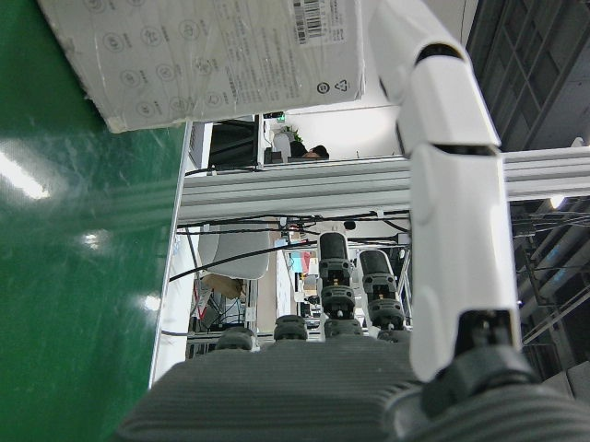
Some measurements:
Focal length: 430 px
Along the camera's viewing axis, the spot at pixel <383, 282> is 24 centimeters out.
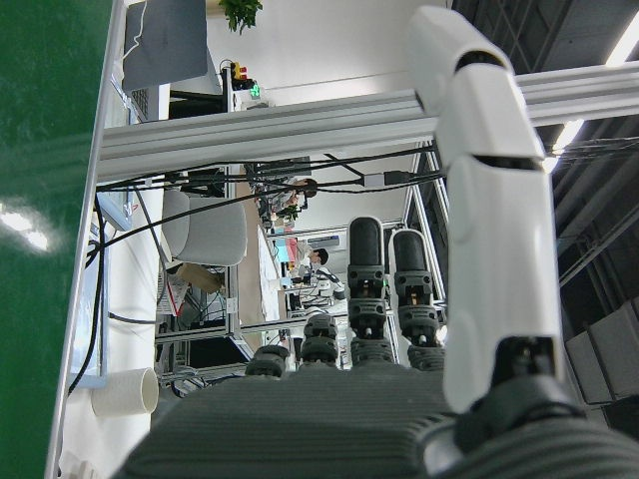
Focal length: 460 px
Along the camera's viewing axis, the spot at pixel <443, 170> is 13 centimeters out.
